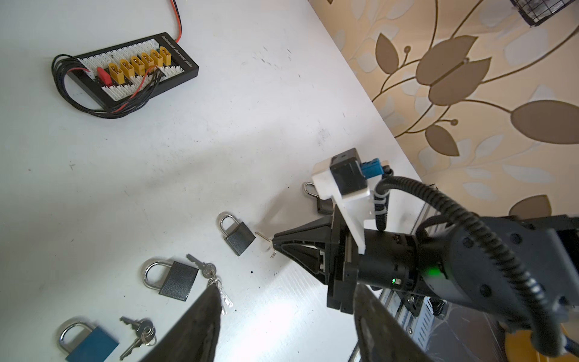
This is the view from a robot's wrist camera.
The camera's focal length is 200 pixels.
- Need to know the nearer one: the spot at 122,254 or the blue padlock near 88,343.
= blue padlock near 88,343
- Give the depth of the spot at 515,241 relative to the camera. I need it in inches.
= 5.1
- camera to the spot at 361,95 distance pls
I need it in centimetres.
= 59.7
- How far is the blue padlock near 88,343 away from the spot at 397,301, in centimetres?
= 44.5
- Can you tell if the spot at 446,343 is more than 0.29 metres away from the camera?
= Yes.
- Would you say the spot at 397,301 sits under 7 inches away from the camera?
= No.
